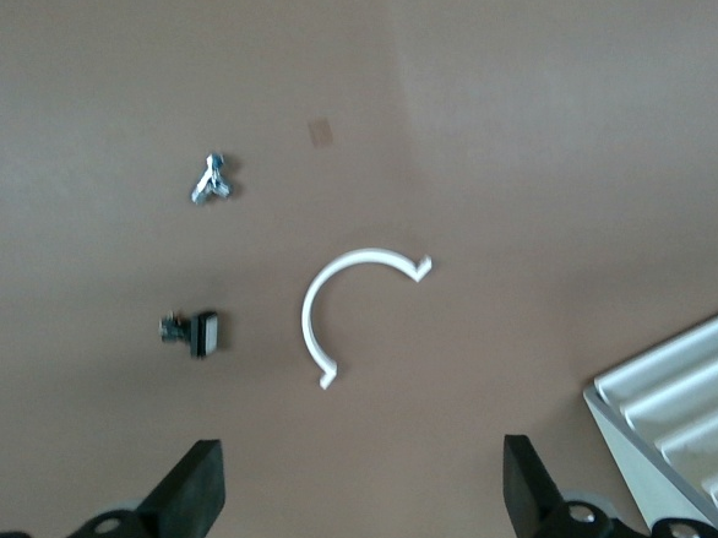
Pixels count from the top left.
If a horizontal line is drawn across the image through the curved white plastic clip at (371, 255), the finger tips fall below it.
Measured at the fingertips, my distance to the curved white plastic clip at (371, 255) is 16 in.
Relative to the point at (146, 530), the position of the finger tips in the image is higher.
